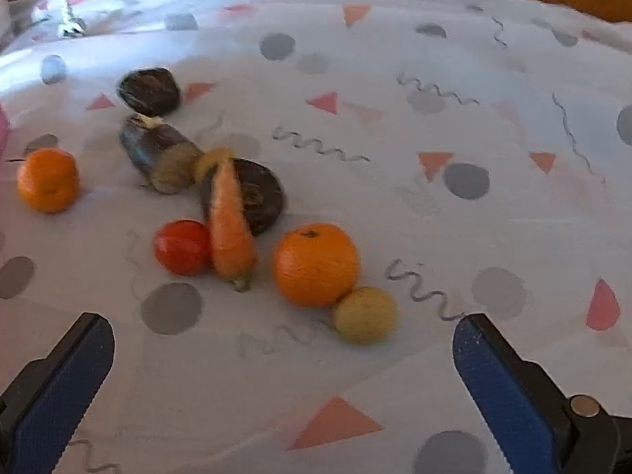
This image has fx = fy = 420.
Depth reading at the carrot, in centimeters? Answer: ~18.8cm.
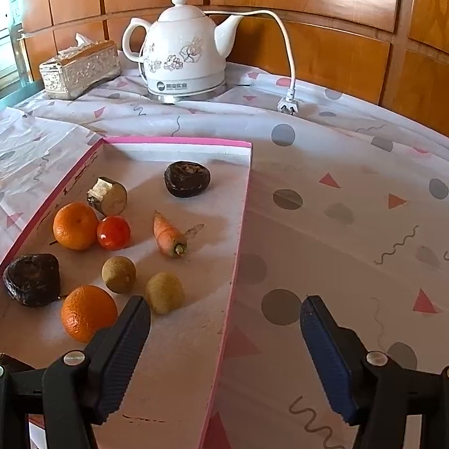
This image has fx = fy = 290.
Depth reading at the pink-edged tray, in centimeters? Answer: ~13.7cm.
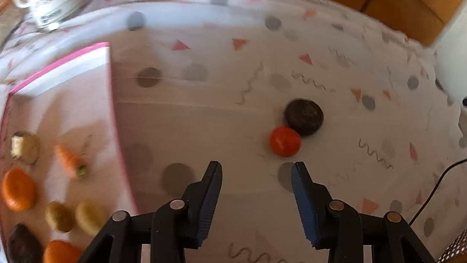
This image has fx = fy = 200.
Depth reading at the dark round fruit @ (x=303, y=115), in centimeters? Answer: ~19.7cm.
